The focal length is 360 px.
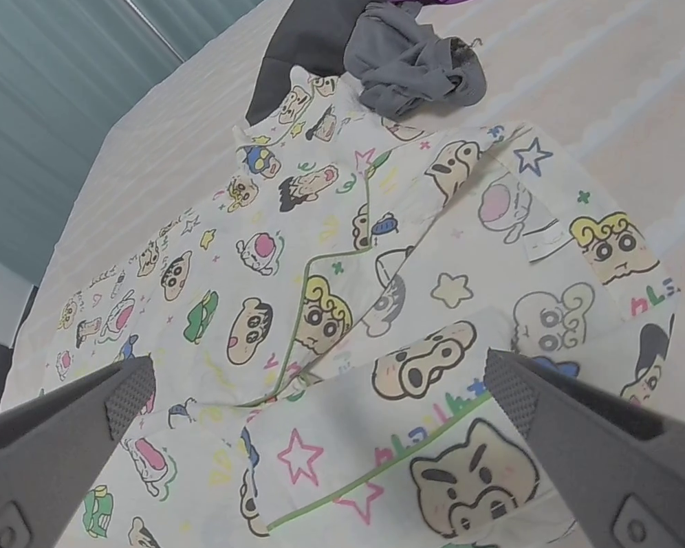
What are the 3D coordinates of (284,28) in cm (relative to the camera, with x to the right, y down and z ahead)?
(-6.6, -28.5, 34.8)

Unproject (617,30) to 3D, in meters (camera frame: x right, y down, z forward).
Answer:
(0.238, -0.183, 0.208)

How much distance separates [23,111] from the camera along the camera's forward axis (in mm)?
1131

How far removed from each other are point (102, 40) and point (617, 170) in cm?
168.7

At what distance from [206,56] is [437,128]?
94.7 cm

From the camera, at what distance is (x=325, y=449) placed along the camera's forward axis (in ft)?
0.532

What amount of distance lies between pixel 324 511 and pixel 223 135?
48.7 cm

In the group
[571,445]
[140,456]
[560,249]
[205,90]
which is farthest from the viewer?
[205,90]

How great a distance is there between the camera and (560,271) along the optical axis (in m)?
0.174

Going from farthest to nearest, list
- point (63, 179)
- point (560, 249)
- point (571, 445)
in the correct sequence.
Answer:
1. point (63, 179)
2. point (560, 249)
3. point (571, 445)

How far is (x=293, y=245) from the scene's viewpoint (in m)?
0.283

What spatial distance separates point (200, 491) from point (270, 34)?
32.01 inches

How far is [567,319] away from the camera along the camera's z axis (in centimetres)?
16.3

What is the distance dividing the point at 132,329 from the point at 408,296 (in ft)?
0.969

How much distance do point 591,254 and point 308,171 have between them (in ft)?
0.791

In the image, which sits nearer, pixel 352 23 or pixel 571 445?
pixel 571 445

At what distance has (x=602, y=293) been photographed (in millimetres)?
154

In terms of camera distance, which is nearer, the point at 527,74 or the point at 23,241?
the point at 527,74

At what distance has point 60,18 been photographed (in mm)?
915

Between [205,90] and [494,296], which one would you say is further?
[205,90]

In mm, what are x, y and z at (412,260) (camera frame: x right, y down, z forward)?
(44, -8, 224)

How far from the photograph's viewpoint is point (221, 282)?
301mm

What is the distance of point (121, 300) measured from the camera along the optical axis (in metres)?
0.390
